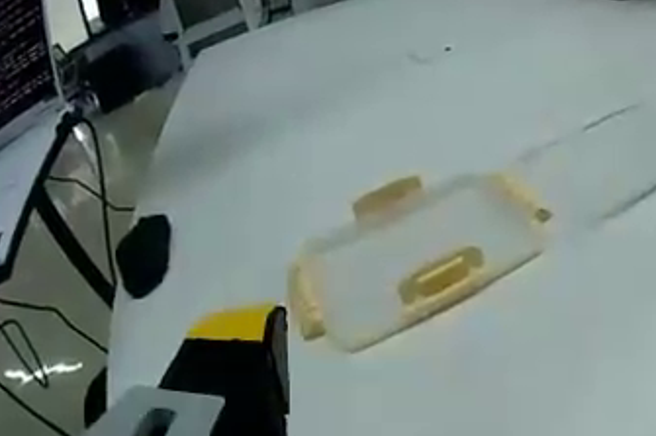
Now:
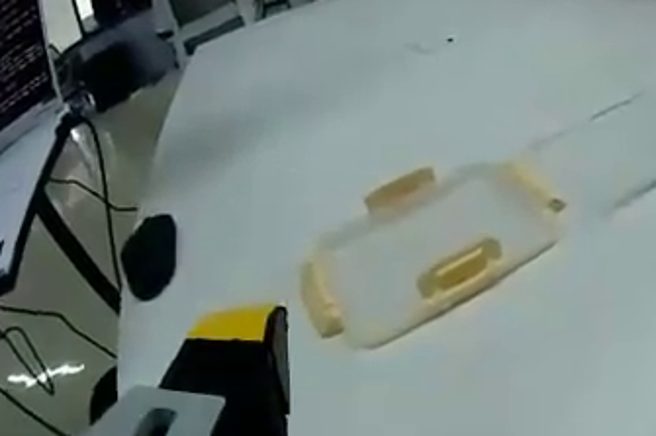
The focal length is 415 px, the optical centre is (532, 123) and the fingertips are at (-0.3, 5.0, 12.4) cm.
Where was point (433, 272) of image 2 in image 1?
[414, 279]
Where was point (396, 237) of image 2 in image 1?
[383, 243]
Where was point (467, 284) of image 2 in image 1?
[449, 291]
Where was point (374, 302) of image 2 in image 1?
[357, 306]
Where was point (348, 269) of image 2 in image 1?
[335, 273]
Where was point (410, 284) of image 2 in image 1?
[392, 290]
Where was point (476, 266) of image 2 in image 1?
[458, 274]
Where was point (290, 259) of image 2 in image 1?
[280, 261]
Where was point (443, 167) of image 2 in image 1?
[431, 176]
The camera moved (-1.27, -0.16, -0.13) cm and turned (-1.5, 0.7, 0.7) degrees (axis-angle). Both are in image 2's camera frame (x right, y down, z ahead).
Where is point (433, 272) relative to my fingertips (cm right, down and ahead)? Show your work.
In image 1: (414, 279)
Lens distortion: too large to triangulate
Depth ≈ 23.3 cm
Right of the camera ≈ -6.0 cm
Down from the camera ≈ 8.9 cm
Offset = (right, down, depth) - fingertips = (-6.0, 8.9, 23.3) - (-0.3, 5.0, 12.4) = (-5.7, 3.9, 10.9) cm
Would the fingertips close on that exact spot? no
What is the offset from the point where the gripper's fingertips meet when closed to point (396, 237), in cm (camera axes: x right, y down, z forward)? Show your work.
In image 1: (383, 243)
Lens distortion: too large to triangulate
Depth ≈ 29.9 cm
Right of the camera ≈ -10.5 cm
Down from the camera ≈ 8.8 cm
Offset = (right, down, depth) - fingertips = (-10.5, 8.8, 29.9) - (-0.3, 5.0, 12.4) = (-10.2, 3.8, 17.5) cm
Would the fingertips close on that exact spot? no
